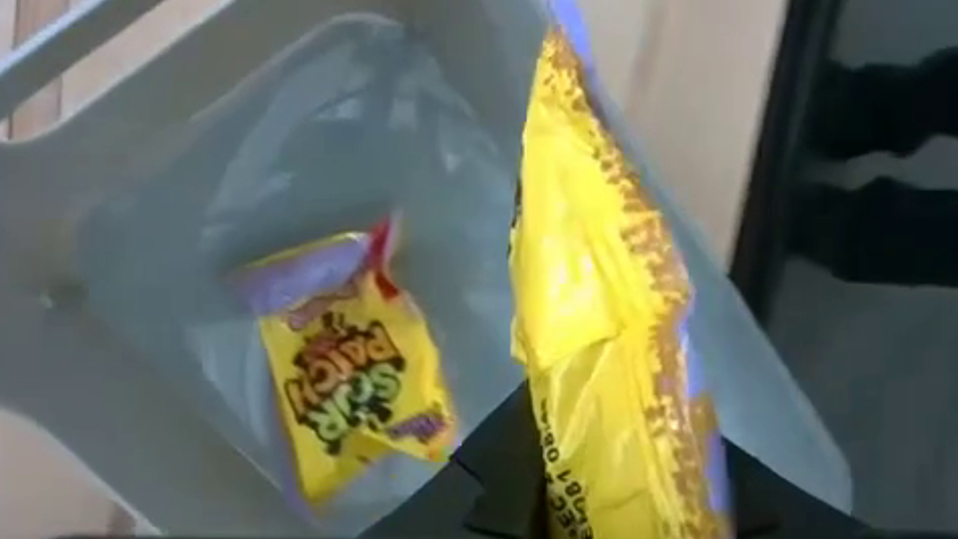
In this image, the depth of the yellow candy packet near (x=618, y=373) is roughly 6.4 cm.
